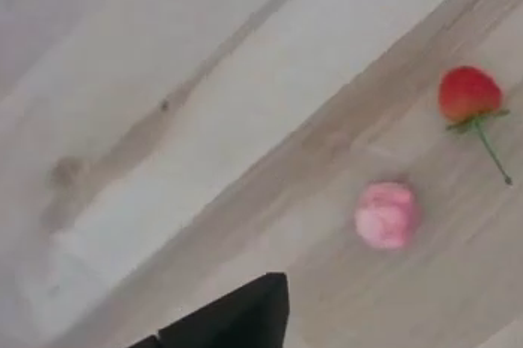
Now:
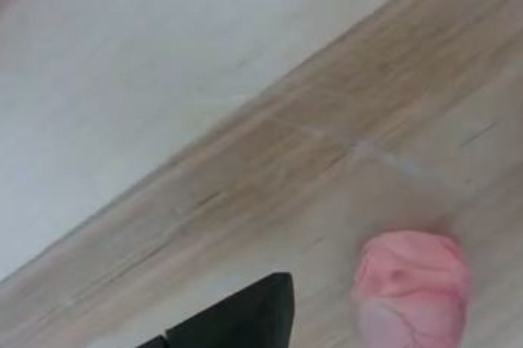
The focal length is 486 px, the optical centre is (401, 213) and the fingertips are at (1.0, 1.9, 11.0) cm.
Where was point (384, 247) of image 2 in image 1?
[370, 189]
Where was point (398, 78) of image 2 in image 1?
[371, 106]
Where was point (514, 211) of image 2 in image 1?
[440, 168]
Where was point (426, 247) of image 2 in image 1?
[391, 187]
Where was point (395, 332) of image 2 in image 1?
[376, 226]
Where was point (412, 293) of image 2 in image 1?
[383, 206]
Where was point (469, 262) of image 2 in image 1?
[419, 198]
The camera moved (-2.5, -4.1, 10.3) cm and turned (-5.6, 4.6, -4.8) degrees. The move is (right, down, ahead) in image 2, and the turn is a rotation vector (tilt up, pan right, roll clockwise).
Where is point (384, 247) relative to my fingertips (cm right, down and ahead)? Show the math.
Match in image 1: (370, 189)
Lens distortion: small
Without the rotation = (370, 189) rotated by (5.6, -4.6, 4.8) degrees = (334, 136)
Shift in y = 136 - 247 = -111 px
Pixels from centre = 136 - 213 = -77 px
Depth = (focal length * move down - pixels from centre * move ahead) / shift = (486 * (-4.1) - (-77) * 10.3) / (-111) = (-1992.6 - (-793.1)) / (-111) = -1199.5 / (-111) = 10.8 cm
Right of the camera = (x - centre x) * depth / focal length = (384 - 401) * 10.8 / 486 = -0.4 cm
Down from the camera = (y - centre y) * depth / focal length = (247 - 213) * 10.8 / 486 = 0.8 cm
Offset = (right, down, depth) - fingertips = (-0.4, 0.8, 10.8) - (1.0, 1.9, 11.0) = (-1.4, -1.1, -0.2) cm
Between the fingers? maybe
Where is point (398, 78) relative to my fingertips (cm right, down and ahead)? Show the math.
Match in image 1: (371, 106)
Lens distortion: small
Without the rotation = (371, 106) rotated by (5.6, -4.6, 4.8) degrees = (342, 50)
Shift in x = 342 - 398 = -56 px
Pixels from centre = 342 - 401 = -59 px
Depth = (focal length * move right - pixels from centre * move ahead) / shift = (486 * (-2.5) - (-59) * 10.3) / (-56) = (-1215 - (-607.7)) / (-56) = -607.3 / (-56) = 10.8 cm
Right of the camera = (x - centre x) * depth / focal length = (398 - 401) * 10.8 / 486 = -0.1 cm
Down from the camera = (y - centre y) * depth / focal length = (78 - 213) * 10.8 / 486 = -3.0 cm
Offset = (right, down, depth) - fingertips = (-0.1, -3.0, 10.8) - (1.0, 1.9, 11.0) = (-1.1, -4.9, -0.2) cm
Between the fingers? no
